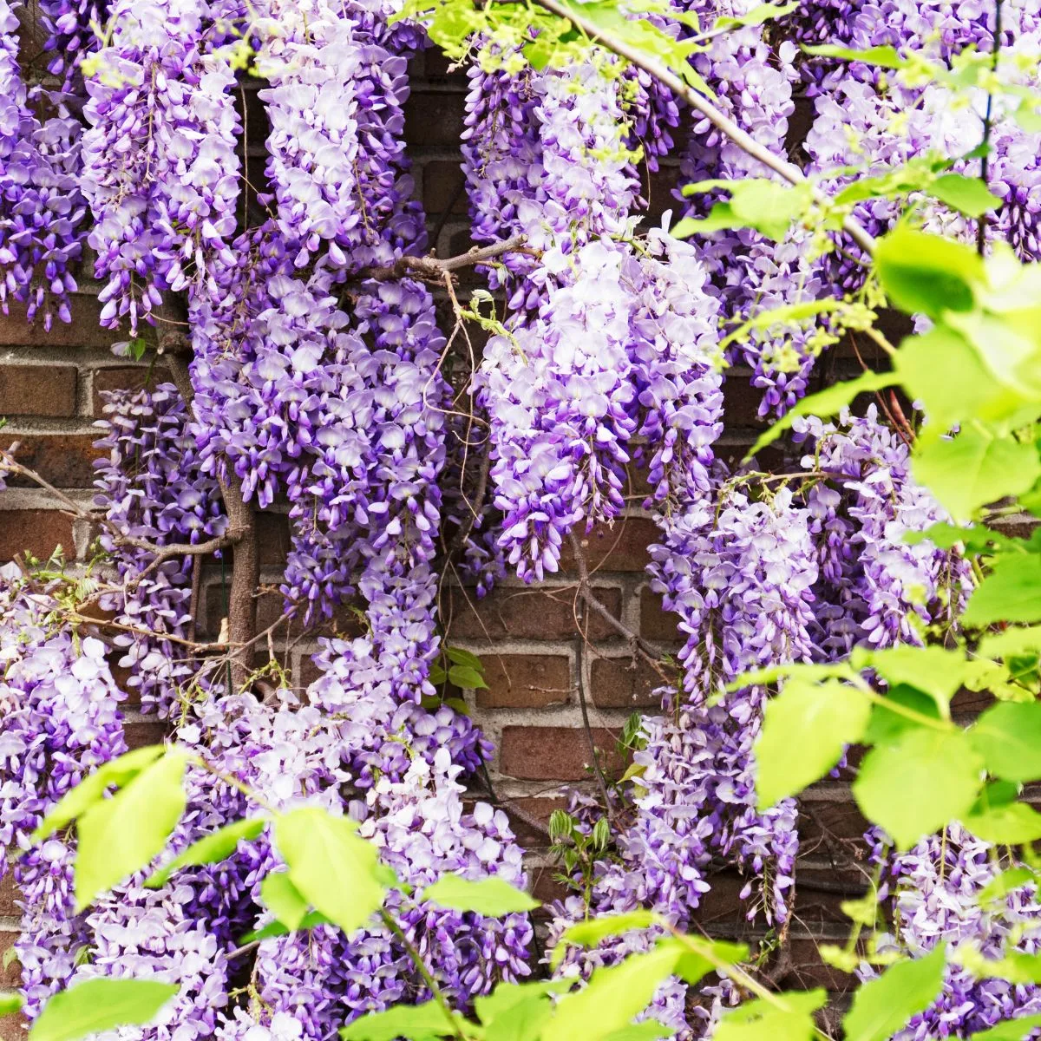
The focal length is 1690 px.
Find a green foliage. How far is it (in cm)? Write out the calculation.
Location: (806, 735)
Edge pixels: (759, 806), (847, 685)
Span in pixels = sqrt((847 - 759)^2 + (806 - 685)^2) = 150 px
Real span: about 7.9 cm
Depth = focal length * real span / span in pixels = 1690 * 7.9 / 150 = 89.0 cm
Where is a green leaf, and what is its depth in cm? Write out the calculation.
Location: (128, 828)
Edge pixels: (76, 909), (186, 755)
Span in pixels = sqrt((186 - 76)^2 + (909 - 755)^2) = 189 px
Real span: about 10.4 cm
Depth = focal length * real span / span in pixels = 1690 * 10.4 / 189 = 93.0 cm
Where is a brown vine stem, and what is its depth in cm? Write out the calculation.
Location: (238, 540)
Edge pixels: (179, 333), (245, 683)
Span in pixels = sqrt((245 - 179)^2 + (683 - 333)^2) = 356 px
Real span: about 39.0 cm
Depth = focal length * real span / span in pixels = 1690 * 39.0 / 356 = 185.1 cm
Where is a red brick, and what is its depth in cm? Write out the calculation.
Location: (525, 614)
Edge pixels: (449, 614), (620, 610)
Span in pixels = sqrt((620 - 449)^2 + (614 - 610)^2) = 171 px
Real span: about 19.7 cm
Depth = focal length * real span / span in pixels = 1690 * 19.7 / 171 = 194.7 cm
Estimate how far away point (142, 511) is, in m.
1.89
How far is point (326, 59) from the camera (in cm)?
157.3
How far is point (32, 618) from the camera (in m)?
1.74
